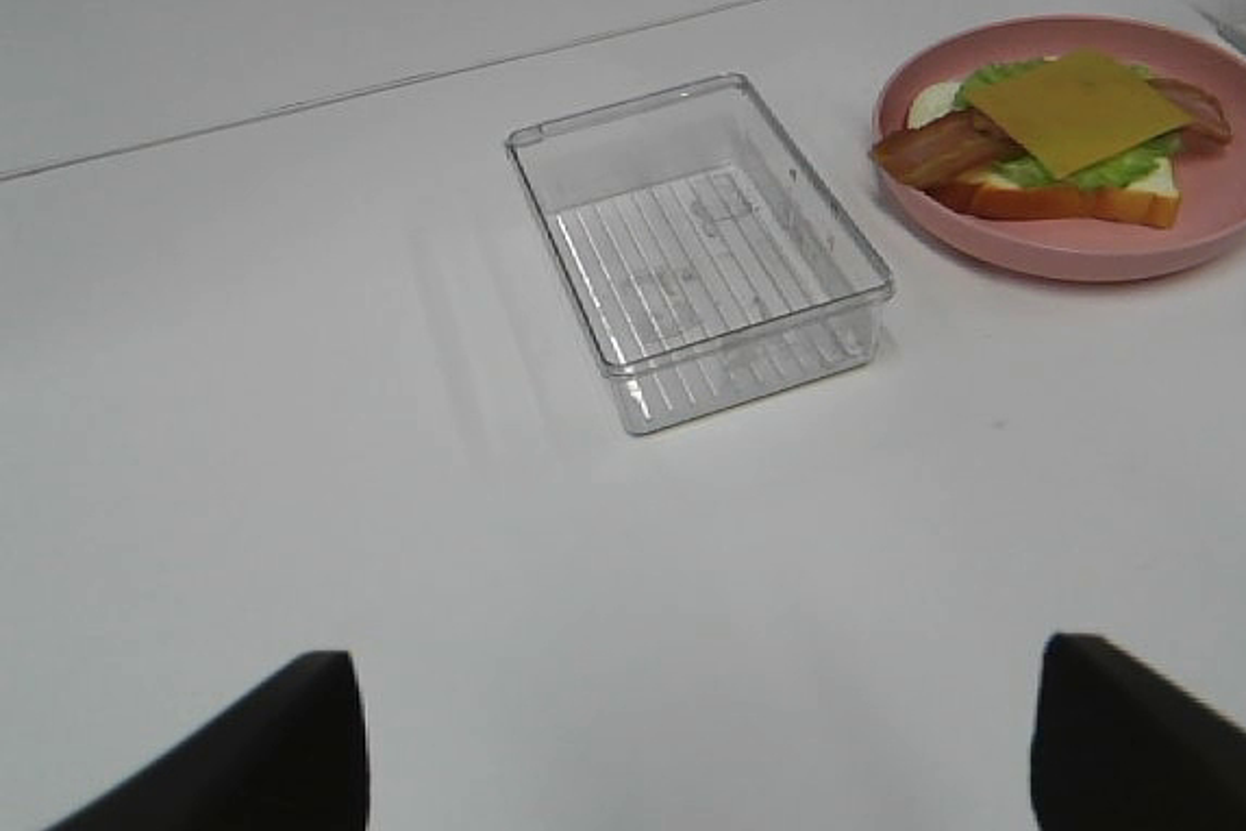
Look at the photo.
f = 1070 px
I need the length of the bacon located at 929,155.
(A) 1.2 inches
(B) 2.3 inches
B
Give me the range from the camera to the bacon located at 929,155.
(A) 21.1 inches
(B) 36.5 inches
A
